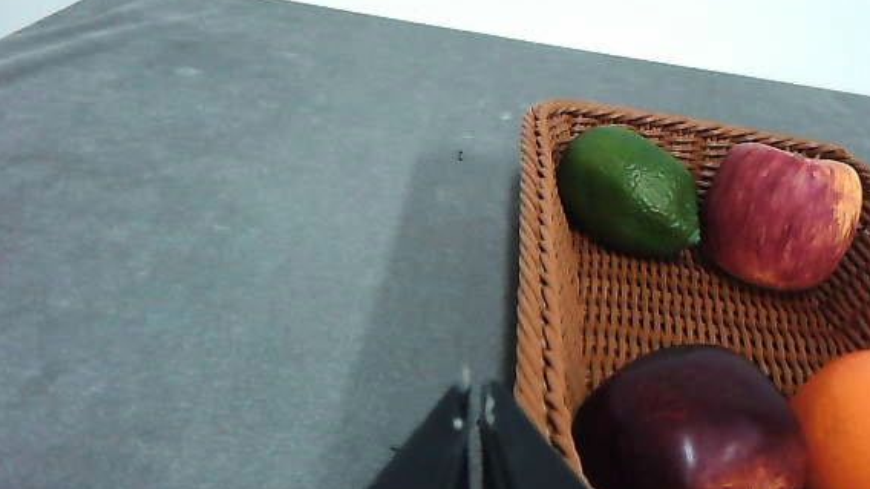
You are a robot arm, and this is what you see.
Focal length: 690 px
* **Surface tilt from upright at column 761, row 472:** 42°
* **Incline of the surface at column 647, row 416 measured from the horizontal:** 41°
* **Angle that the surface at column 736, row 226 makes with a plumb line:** 4°
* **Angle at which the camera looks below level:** 33°
